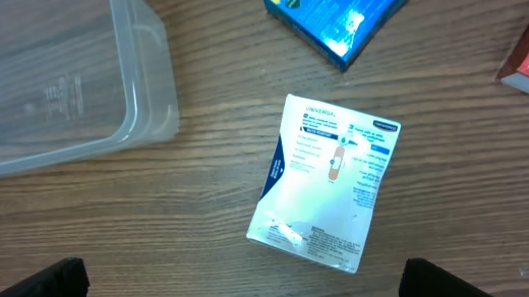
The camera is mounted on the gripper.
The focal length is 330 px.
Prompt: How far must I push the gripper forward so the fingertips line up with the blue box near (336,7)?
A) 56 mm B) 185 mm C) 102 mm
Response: B

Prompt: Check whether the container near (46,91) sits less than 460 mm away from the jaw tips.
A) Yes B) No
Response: A

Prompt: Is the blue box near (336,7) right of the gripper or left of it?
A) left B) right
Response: B

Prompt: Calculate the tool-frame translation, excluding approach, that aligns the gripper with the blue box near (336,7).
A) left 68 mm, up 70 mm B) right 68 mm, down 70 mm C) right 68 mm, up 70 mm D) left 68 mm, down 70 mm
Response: C

